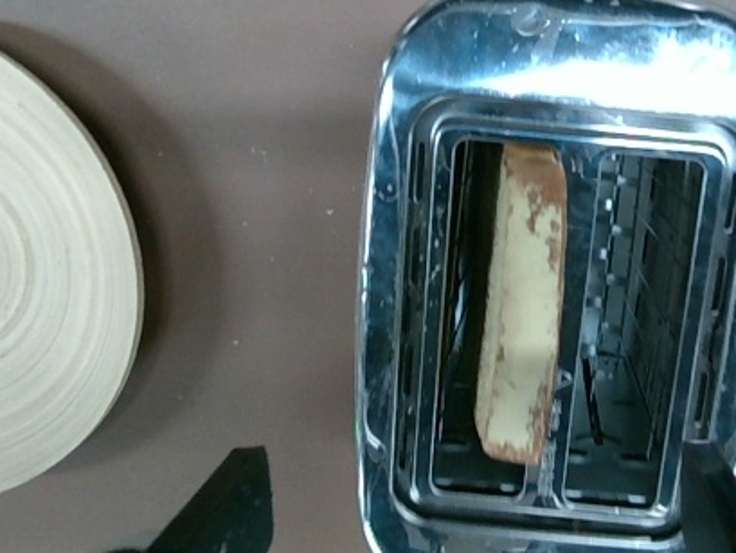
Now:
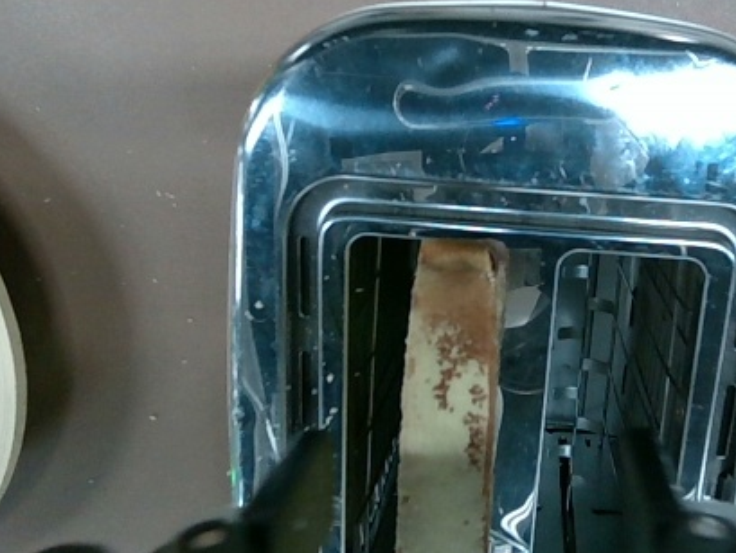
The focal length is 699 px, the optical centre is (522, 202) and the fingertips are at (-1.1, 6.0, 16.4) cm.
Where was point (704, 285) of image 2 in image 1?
[703, 179]
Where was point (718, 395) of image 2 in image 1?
[713, 264]
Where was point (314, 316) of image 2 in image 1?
[425, 200]
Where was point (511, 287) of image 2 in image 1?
[566, 182]
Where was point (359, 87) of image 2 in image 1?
[469, 34]
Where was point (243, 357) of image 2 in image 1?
[375, 227]
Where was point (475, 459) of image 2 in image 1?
[553, 266]
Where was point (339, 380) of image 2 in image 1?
[443, 245]
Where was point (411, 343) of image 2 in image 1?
[508, 196]
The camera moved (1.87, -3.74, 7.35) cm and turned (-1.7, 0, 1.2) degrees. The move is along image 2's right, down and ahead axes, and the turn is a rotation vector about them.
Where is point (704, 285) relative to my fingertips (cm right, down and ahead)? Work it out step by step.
In image 1: (703, 179)
Lens distortion: small
Corrected for the turn = (703, 179) rotated by (1.7, 0, -1.2) degrees = (703, 154)
Disparity in y = 154 - 285 = -131 px
Pixels from centre = 154 - 202 = -48 px
Depth = (focal length × move down - pixels from centre × move ahead) / disparity = (699 × (-3.74) - (-48) × 7.35) / (-131) = (-2614.26 - (-352.8)) / (-131) = -2261.46 / (-131) = 17.3 cm
Right of the camera = (x - centre x) × depth / focal length = (704 - 522) × 17.3 / 699 = 4.5 cm
Down from the camera = (y - centre y) × depth / focal length = (285 - 202) × 17.3 / 699 = 2.1 cm
From the fingertips = (right, down, depth) - fingertips = (4.5, 2.1, 17.3) - (-1.1, 6.0, 16.4) = (5.6, -3.9, 0.9) cm
Between the fingers? no
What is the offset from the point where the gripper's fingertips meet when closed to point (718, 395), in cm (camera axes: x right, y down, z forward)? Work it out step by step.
In image 1: (713, 264)
Lens distortion: small
Corrected for the turn = (713, 264) rotated by (1.7, 0, -1.2) degrees = (714, 239)
Disparity in y = 239 - 395 = -156 px
Pixels from centre = 239 - 202 = 37 px
Depth = (focal length × move down - pixels from centre × move ahead) / disparity = (699 × (-3.74) - 37 × 7.35) / (-156) = (-2614.26 - 271.95) / (-156) = -2886.21 / (-156) = 18.5 cm
Right of the camera = (x - centre x) × depth / focal length = (718 - 522) × 18.5 / 699 = 5.2 cm
Down from the camera = (y - centre y) × depth / focal length = (395 - 202) × 18.5 / 699 = 5.1 cm
From the fingertips = (right, down, depth) - fingertips = (5.2, 5.1, 18.5) - (-1.1, 6.0, 16.4) = (6.3, -0.9, 2.1) cm
Between the fingers? no
